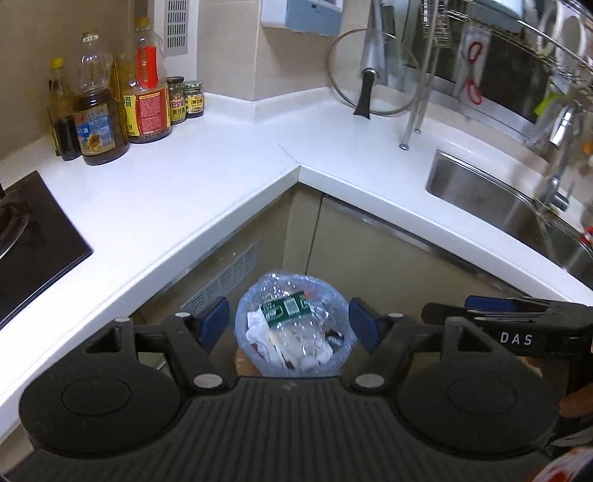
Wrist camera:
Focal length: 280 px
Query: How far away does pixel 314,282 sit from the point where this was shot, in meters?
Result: approx. 0.627 m
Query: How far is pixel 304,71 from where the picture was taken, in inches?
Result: approx. 30.0 in
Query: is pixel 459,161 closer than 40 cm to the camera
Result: no
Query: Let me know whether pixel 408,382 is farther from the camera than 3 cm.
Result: yes
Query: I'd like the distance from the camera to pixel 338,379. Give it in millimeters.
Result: approx. 61 mm
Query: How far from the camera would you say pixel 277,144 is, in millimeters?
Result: approx. 592 mm
